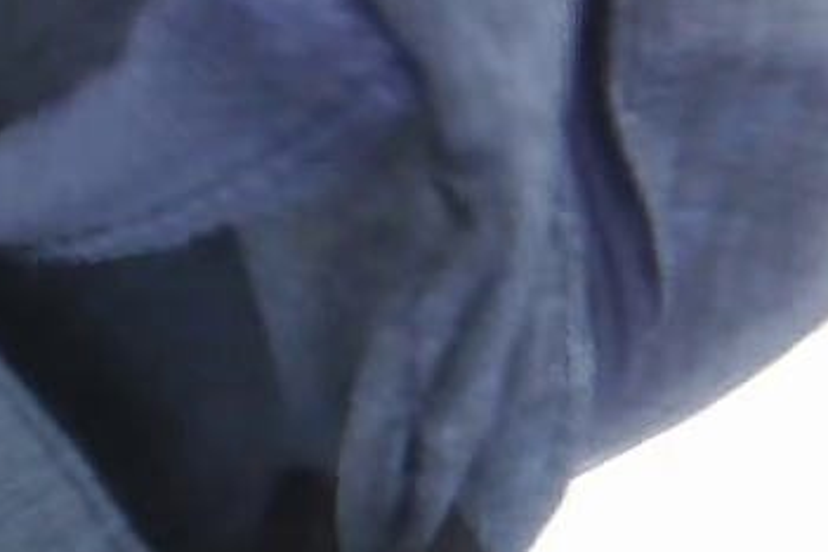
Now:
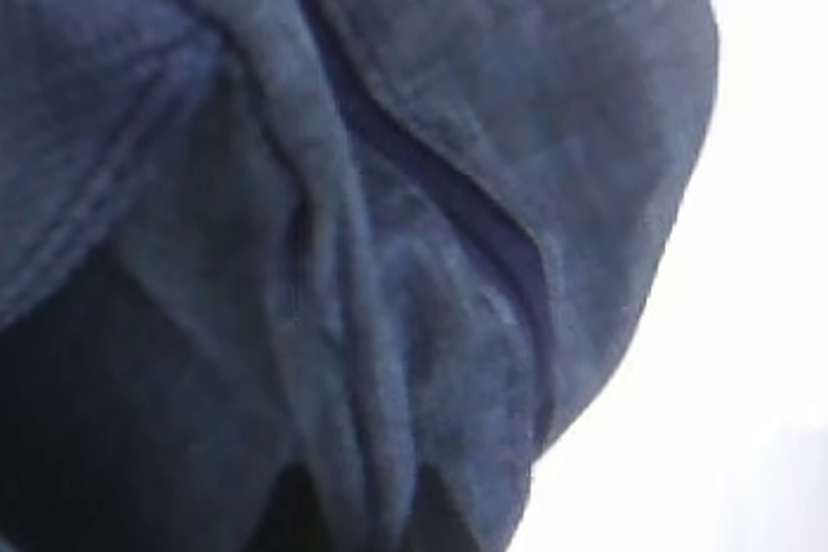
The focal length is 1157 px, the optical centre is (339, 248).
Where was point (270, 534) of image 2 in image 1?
on the gripper
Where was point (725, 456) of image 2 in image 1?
[826, 377]
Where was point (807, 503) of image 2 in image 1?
out of view
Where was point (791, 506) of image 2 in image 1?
out of view
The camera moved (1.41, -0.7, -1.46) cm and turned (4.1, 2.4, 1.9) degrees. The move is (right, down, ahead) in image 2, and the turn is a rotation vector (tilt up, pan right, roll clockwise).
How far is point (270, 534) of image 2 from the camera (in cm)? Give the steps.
In image 1: it moves with the camera, so can't triangulate
Depth ~ 10.1 cm
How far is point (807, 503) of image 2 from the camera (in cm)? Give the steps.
In image 1: out of view, so can't triangulate
Depth ~ 44.7 cm
